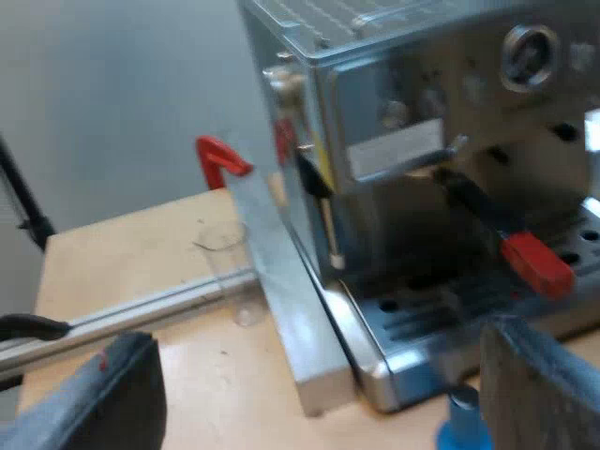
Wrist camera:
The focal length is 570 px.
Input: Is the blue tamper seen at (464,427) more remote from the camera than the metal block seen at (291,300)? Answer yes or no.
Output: no
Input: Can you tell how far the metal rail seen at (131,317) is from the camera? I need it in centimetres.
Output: 64.6 cm
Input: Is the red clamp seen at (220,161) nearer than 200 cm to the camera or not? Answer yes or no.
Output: yes
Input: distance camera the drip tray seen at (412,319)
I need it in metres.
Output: 0.530 m
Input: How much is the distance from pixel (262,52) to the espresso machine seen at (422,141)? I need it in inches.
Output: 6.7 in
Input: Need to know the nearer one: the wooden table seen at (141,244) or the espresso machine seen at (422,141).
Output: the espresso machine
